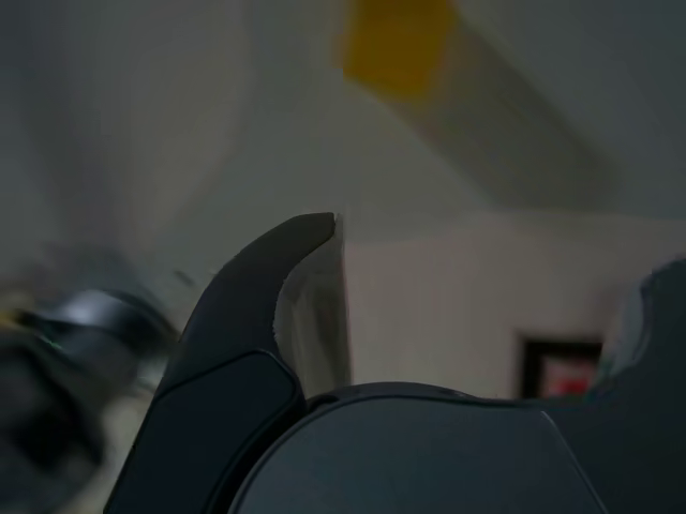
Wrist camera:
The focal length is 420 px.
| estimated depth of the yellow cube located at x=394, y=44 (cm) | 21 |
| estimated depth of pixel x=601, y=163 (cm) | 21 |
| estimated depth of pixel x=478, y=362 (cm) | 27 |
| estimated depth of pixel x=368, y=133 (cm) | 23 |
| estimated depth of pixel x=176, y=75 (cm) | 25 |
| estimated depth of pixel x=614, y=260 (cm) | 22 |
